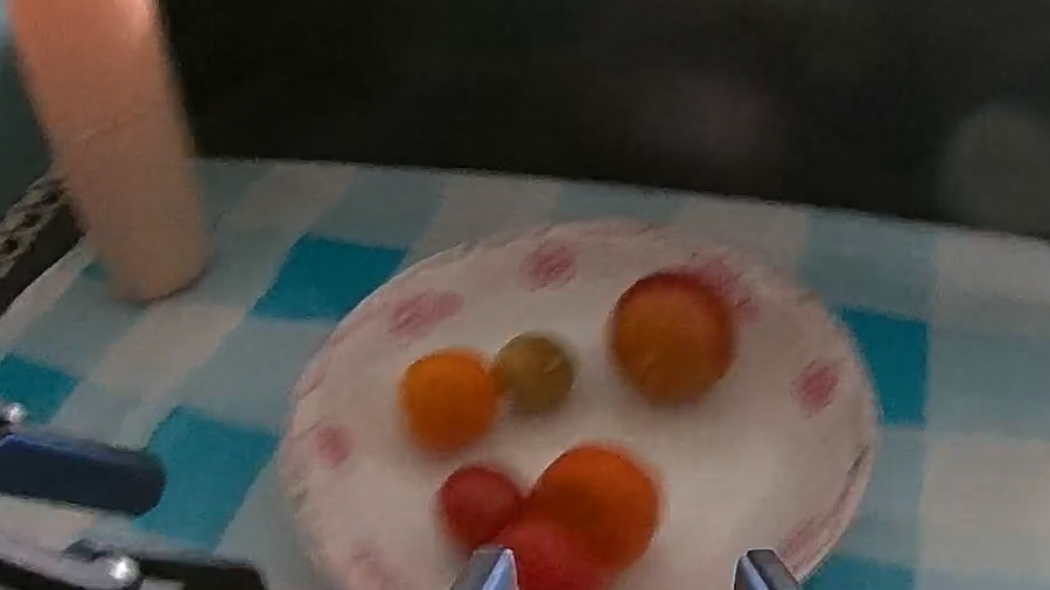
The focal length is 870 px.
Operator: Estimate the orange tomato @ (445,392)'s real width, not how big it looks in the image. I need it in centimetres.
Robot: 3.2 cm
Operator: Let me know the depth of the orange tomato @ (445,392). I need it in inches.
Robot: 10.6 in
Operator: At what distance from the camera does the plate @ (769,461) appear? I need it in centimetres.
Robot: 27.0 cm
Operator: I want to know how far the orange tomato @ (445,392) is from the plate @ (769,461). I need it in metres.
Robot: 0.104 m
